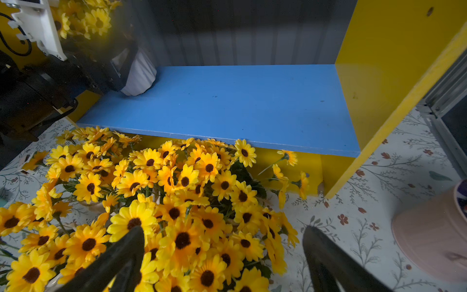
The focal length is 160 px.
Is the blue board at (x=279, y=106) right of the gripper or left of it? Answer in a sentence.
In the photo, the blue board at (x=279, y=106) is found to the right of the gripper.
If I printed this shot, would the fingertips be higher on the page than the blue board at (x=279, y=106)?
No.
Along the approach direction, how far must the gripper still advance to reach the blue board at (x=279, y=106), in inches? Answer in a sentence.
The blue board at (x=279, y=106) lies ahead of the gripper tips, along the gripper axis, by 8.3 in.
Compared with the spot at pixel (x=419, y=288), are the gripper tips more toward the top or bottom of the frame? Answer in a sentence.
The gripper tips are closer to the top edge than the spot at pixel (x=419, y=288).
